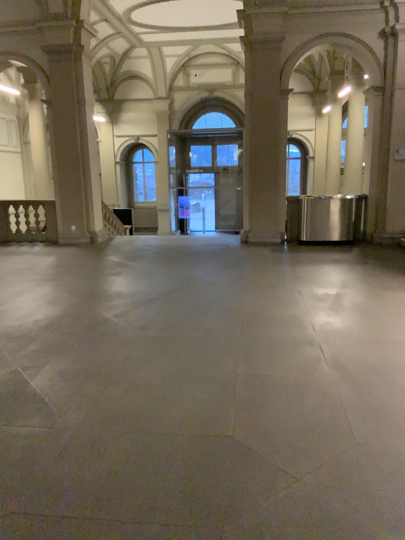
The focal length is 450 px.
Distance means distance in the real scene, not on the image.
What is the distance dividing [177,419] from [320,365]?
138 centimetres

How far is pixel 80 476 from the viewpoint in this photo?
2.37 metres

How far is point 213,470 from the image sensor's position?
7.87ft

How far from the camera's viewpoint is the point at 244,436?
2.70m

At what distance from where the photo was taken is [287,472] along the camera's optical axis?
2369 mm

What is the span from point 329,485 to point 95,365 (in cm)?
215

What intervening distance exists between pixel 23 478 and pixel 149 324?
2449 mm

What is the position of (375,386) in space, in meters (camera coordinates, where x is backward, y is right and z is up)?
(-3.28, 1.27, -0.89)

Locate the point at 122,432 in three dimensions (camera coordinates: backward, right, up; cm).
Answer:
(-277, -49, -103)

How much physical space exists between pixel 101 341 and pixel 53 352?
451mm

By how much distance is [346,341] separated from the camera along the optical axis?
4160 millimetres

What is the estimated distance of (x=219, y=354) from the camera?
3945 mm

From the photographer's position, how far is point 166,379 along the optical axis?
3479 millimetres

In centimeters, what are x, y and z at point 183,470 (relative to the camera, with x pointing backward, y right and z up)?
(-240, -10, -110)

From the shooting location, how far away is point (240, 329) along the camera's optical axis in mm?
4562

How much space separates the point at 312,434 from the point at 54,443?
5.03 ft

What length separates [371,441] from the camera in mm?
2629
